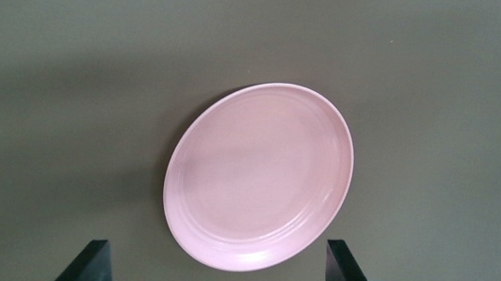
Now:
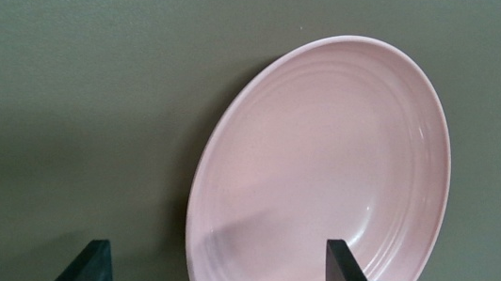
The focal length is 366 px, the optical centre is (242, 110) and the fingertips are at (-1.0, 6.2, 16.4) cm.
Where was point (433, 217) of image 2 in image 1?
[337, 199]
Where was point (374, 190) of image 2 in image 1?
[298, 175]
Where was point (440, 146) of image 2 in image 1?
[346, 158]
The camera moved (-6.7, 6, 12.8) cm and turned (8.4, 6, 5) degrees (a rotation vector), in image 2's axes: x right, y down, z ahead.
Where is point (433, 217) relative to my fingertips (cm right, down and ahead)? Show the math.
Match in image 1: (337, 199)
Lens distortion: small
With the camera's turn undone = (337, 199) rotated by (-8.4, -6, -5) degrees = (310, 248)
Disparity in x = 310 − 433 = -123 px
Pixels from centre = 310 − 242 = 68 px
Depth = (focal length × move right − pixels from centre × move ahead) ÷ disparity = (366 × (-6.7) − 68 × 12.8) ÷ (-123) = (-2452.2 − 870.4) ÷ (-123) = -3322.6 ÷ (-123) = 27.0 cm
Right of the camera ≈ 14.3 cm
Down from the camera ≈ 8.0 cm
Offset = (right, down, depth) − fingertips = (14.3, 8.0, 27.0) − (-1.0, 6.2, 16.4) = (15.3, 1.8, 10.6) cm
If I closed now, would that point be between the fingertips? no
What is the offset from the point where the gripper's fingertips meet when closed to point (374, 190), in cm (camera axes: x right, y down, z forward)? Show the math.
Match in image 1: (298, 175)
Lens distortion: small
With the camera's turn undone = (298, 175) rotated by (-8.4, -6, -5) degrees = (269, 227)
Disparity in x = 269 − 374 = -105 px
Pixels from centre = 269 − 242 = 27 px
Depth = (focal length × move right − pixels from centre × move ahead) ÷ disparity = (366 × (-6.7) − 27 × 12.8) ÷ (-105) = (-2452.2 − 345.6) ÷ (-105) = -2797.8 ÷ (-105) = 26.6 cm
Right of the camera = (x − centre x) × depth ÷ focal length = (374 − 242) × 26.6 ÷ 366 = 9.6 cm
Down from the camera = (y − centre y) × depth ÷ focal length = (190 − 110) × 26.6 ÷ 366 = 5.8 cm
Offset = (right, down, depth) − fingertips = (9.6, 5.8, 26.6) − (-1.0, 6.2, 16.4) = (10.6, -0.4, 10.2) cm
If I closed now, would that point be between the fingertips? no
